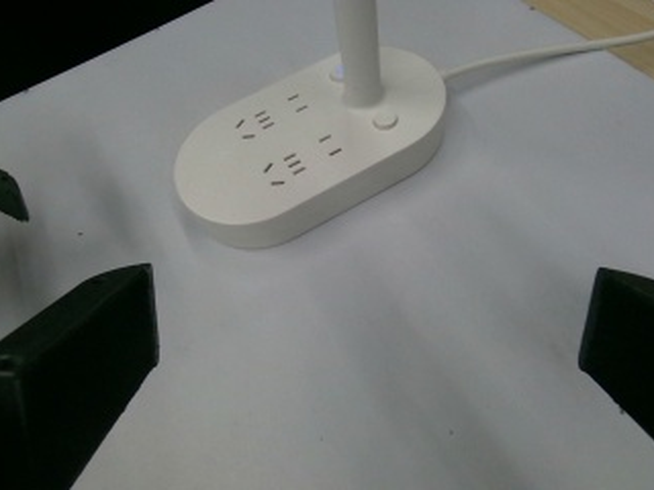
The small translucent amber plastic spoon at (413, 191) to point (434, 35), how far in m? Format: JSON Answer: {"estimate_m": null}
Where in the image do you see the slim white upright post, and how far from the camera (in m)? Format: JSON Answer: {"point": [356, 45], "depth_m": 0.241}
